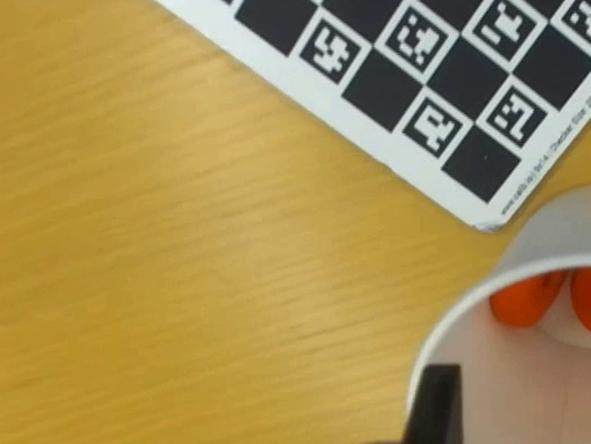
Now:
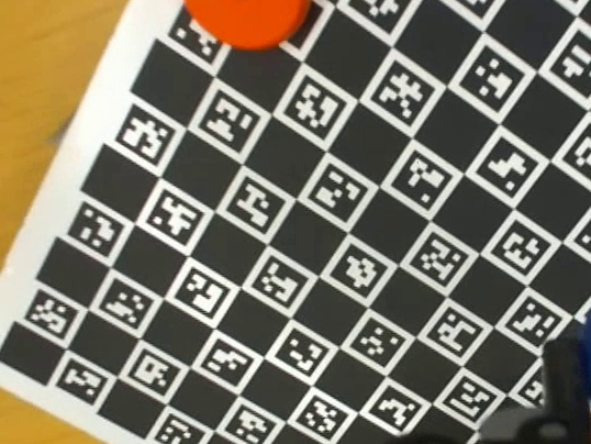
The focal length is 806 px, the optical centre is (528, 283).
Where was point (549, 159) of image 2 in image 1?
out of view
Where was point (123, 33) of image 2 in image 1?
out of view
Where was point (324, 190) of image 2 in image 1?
out of view
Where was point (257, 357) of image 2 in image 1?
out of view
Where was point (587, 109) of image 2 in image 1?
out of view
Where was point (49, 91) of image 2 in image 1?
out of view
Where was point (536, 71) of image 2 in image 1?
out of view
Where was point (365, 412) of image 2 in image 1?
out of view
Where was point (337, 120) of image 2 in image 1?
out of view
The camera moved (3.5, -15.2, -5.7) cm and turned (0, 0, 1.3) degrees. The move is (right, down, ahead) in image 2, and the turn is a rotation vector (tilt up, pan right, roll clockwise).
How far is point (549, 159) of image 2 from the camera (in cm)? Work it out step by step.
Match in image 1: out of view, so can't triangulate
Depth: about 25.9 cm
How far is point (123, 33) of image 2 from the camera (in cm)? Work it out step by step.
Match in image 1: out of view, so can't triangulate
Depth: about 24.5 cm
